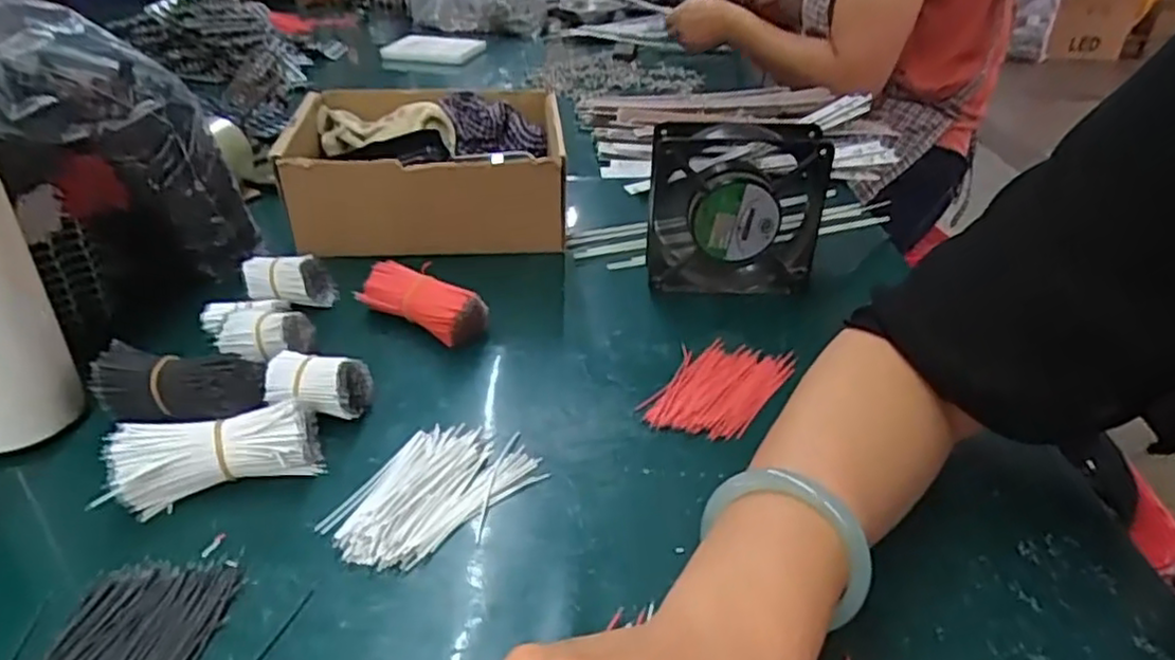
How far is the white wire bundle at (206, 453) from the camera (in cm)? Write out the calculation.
Edges: (88, 504), (325, 471)
True size: about 12.1 cm
Size in the image = sqrt((325 - 88)^2 + (504 - 471)^2) = 239 px
Focal length: about 730 px
Distance = focal length * true size / size in the image = 730 * 12.1 / 239 = 37.0 cm
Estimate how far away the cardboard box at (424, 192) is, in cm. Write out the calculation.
Edges: (274, 168), (566, 168)
True size: about 24.6 cm
Size in the image = 566 - 274 = 292 px
Distance = focal length * true size / size in the image = 730 * 24.6 / 292 = 61.5 cm
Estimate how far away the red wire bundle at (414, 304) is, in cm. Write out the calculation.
Edges: (369, 273), (485, 330)
True size: about 8.8 cm
Size in the image = sqrt((485 - 369)^2 + (330 - 273)^2) = 129 px
Distance = focal length * true size / size in the image = 730 * 8.8 / 129 = 49.8 cm
